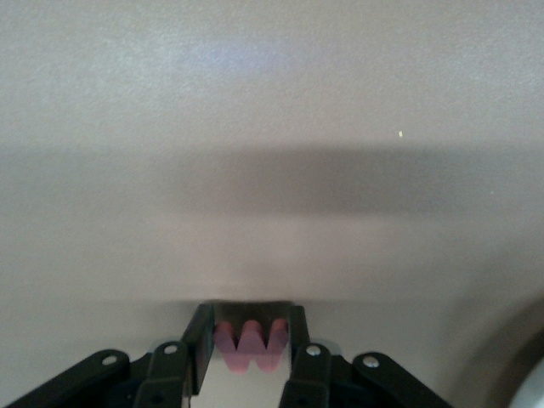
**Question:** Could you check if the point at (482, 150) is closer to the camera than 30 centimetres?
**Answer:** Yes.

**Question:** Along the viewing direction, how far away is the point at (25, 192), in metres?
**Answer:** 0.149 metres.

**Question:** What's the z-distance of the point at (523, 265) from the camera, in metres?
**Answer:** 0.155 metres.

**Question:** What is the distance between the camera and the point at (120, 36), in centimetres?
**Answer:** 13.3 centimetres.

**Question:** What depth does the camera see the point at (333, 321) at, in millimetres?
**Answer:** 163 millimetres.

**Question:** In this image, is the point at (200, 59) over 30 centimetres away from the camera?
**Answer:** No.

